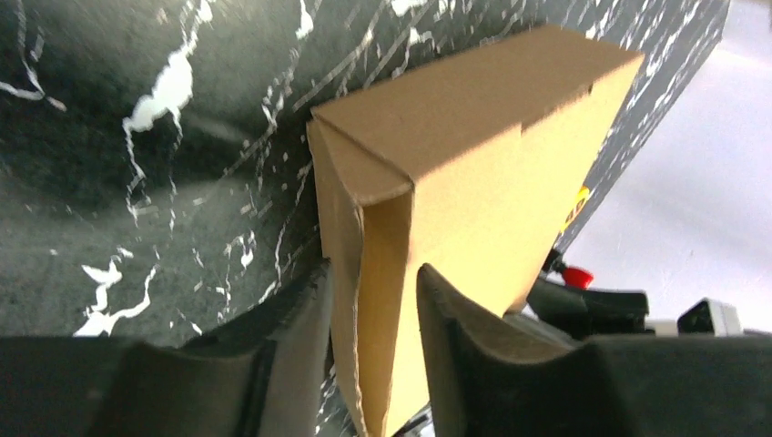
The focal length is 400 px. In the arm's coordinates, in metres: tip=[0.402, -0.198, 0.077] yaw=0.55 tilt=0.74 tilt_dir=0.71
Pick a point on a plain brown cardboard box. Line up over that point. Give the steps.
Plain brown cardboard box: pixel (454, 150)
Going straight down, the gripper lands at: (351, 250)
Offset right in the picture ≈ 0.039 m
Offset up in the picture ≈ 0.037 m
Picture right, in the arm's axes = (cos(yaw), sin(yaw)) = (cos(0.55), sin(0.55)) = (0.853, 0.523)
Picture up, in the arm's axes = (-sin(yaw), cos(yaw)) = (-0.523, 0.853)
Move = offset right × picture right + offset up × picture up = 0.039 × (0.853, 0.523) + 0.037 × (-0.523, 0.853) = (0.014, 0.052) m
Target = tip + move = (0.402, -0.198) + (0.014, 0.052) = (0.416, -0.146) m
Length of the move = √(0.014² + 0.052²) = 0.054 m
Already lined up (within 0.02 m)? 0.054 ≥ 0.02, so no
